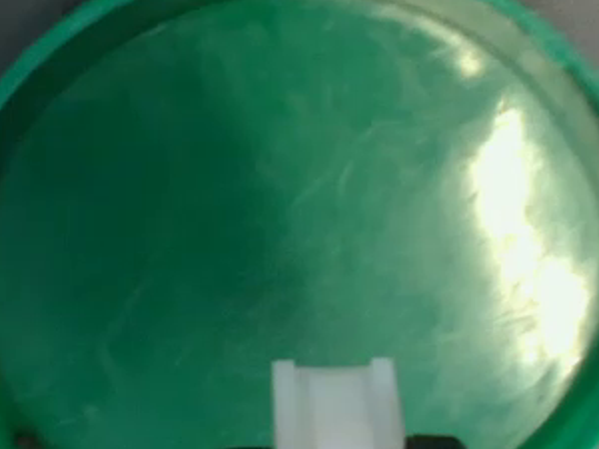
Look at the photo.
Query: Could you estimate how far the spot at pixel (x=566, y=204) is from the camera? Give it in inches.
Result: Estimated at 5.9 in.
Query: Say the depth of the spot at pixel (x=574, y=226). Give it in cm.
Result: 15.2 cm, roughly.
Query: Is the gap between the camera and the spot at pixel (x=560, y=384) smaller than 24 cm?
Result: yes
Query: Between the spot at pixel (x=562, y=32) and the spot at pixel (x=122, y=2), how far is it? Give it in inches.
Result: Somewhere around 2.0 in.
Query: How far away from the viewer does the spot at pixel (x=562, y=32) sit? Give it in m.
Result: Approximately 0.141 m.
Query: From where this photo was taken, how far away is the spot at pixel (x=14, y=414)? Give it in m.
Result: Around 0.159 m.
